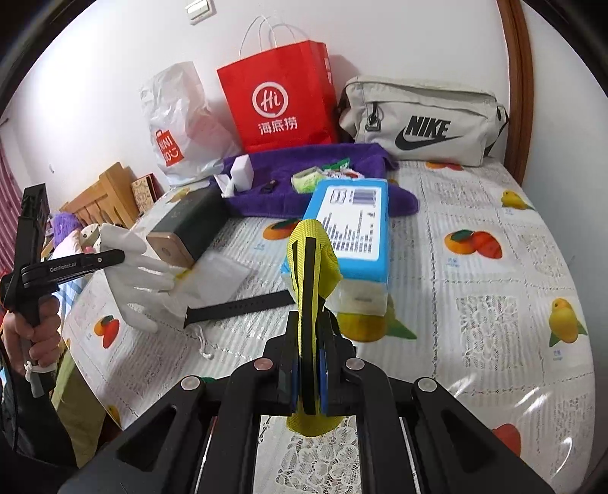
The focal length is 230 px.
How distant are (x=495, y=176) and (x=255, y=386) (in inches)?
20.78

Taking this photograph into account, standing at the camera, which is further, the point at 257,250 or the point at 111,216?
the point at 111,216

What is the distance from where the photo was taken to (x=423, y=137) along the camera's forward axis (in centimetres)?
37.1

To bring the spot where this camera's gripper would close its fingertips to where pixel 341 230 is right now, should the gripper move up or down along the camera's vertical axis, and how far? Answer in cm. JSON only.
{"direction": "up", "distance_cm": 6.3}

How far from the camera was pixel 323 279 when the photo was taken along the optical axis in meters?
0.126

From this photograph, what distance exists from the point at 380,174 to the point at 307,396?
329 mm

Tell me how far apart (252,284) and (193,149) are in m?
0.411

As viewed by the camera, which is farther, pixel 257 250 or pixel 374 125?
pixel 374 125

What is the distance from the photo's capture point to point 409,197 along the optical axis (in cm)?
30.0

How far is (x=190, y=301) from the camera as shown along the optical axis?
267 mm

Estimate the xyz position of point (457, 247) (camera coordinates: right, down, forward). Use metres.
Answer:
(0.180, -0.013, 0.244)

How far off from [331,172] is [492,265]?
0.915 feet

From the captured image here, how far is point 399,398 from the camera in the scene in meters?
0.061

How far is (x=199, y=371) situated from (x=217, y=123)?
55.3 cm

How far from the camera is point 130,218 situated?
2.767 ft

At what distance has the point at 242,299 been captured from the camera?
253 millimetres

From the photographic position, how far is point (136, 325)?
219 mm

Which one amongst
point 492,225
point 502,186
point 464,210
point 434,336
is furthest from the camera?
point 502,186

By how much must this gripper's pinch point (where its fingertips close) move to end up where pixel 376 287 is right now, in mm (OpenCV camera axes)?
(51, -14, 47)

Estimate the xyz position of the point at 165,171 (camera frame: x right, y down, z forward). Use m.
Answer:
(-0.413, -0.250, 0.547)

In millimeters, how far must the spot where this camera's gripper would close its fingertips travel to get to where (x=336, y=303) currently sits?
82

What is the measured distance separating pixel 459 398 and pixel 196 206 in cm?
38.9

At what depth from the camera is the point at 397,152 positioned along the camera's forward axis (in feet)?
1.367

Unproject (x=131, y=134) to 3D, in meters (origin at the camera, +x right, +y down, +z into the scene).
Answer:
(-0.734, -0.511, 0.653)

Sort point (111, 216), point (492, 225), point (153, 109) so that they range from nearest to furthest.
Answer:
point (492, 225) < point (153, 109) < point (111, 216)

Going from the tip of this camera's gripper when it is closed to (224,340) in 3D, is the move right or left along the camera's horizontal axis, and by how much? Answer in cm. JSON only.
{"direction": "left", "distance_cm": 8.8}

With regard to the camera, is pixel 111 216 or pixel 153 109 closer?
pixel 153 109
